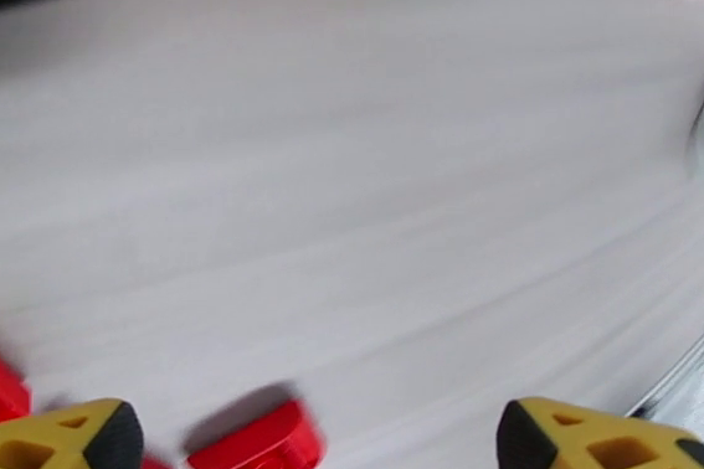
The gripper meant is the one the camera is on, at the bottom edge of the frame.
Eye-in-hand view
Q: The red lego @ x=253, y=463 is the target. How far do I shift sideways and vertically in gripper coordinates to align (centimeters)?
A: left: 2.4 and down: 12.0
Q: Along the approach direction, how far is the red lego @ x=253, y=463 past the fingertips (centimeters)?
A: 6.9
